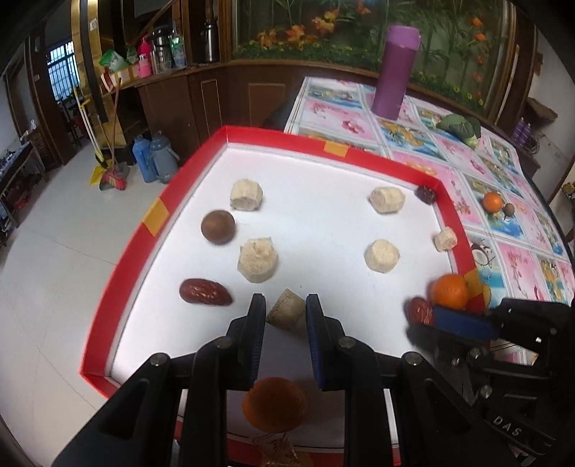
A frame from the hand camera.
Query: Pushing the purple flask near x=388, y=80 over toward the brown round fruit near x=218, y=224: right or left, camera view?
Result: left
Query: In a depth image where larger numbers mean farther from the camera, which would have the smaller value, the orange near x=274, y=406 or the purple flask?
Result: the orange
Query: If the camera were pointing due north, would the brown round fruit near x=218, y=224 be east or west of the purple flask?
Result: west
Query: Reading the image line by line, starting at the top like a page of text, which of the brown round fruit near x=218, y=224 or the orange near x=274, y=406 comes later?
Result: the orange
